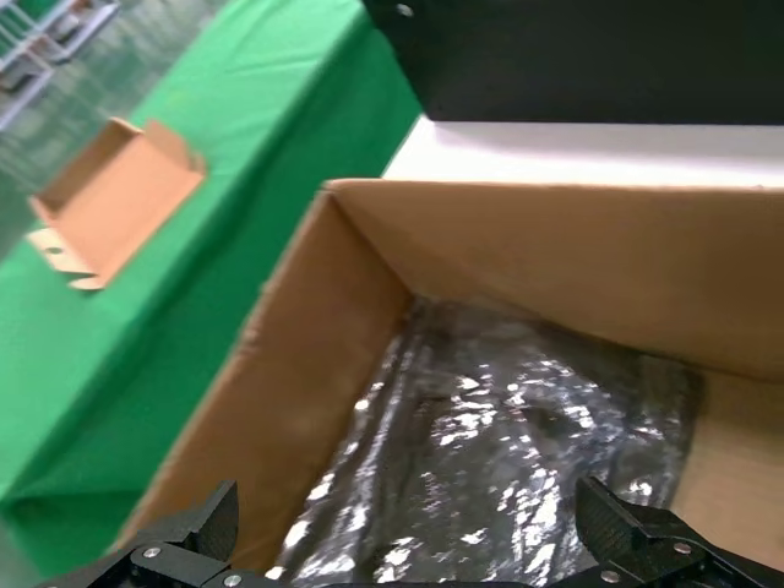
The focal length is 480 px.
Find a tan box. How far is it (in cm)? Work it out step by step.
Pixel: (120, 189)
Endpoints: (48, 261), (176, 134)
Size in the image = sqrt((176 - 48)^2 + (261 - 134)^2) = 180 px
Real size ≈ 29.6 cm
Depth = focal length * real size / size in the image = 480 * 29.6 / 180 = 78.9 cm
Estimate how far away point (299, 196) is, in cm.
82.4
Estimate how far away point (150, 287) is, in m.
0.688
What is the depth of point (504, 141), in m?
0.480
